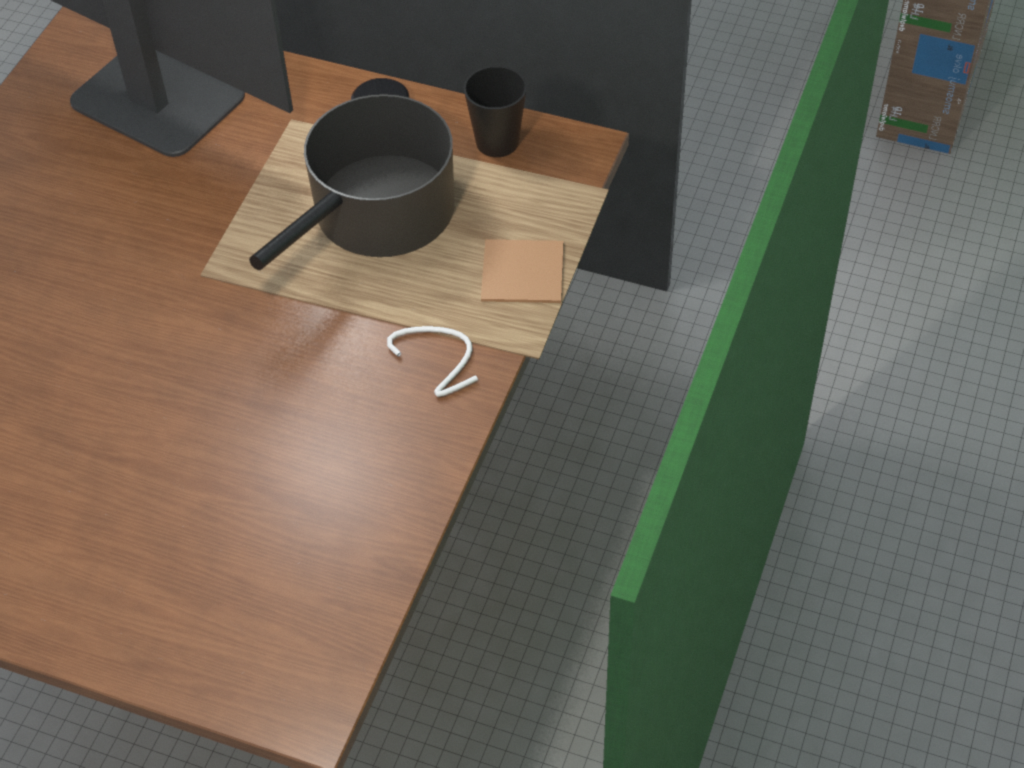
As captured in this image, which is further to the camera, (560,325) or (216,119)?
(560,325)

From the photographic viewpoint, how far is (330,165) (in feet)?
7.885

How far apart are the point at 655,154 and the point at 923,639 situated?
89.7 centimetres

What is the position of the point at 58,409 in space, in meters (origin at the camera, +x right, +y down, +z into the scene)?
(-0.578, 0.033, 2.187)

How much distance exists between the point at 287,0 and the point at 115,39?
518 millimetres

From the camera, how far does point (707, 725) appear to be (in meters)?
2.477

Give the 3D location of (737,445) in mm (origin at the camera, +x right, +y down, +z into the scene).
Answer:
(237, 65, 1801)

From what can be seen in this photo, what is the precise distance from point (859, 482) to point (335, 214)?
106.2 cm

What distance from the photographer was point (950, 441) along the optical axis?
2.896 meters

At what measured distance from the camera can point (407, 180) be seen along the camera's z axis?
94.95 inches

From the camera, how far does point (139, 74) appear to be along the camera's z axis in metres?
2.454

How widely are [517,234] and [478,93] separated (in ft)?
0.741

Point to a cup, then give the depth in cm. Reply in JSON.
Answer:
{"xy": [496, 108], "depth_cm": 235.4}

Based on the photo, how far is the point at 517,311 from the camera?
89.20 inches

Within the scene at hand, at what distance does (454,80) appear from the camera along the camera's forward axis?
289.0 cm

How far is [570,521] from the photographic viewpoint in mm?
2816

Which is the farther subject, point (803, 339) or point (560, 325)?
point (560, 325)

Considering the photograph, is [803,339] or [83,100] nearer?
[803,339]

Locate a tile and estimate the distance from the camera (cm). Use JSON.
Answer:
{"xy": [522, 271], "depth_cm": 230.1}
